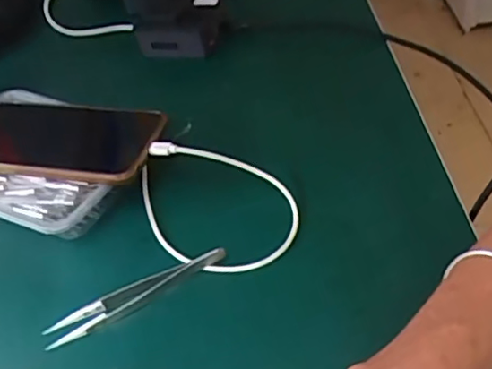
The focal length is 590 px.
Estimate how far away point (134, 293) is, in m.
0.383
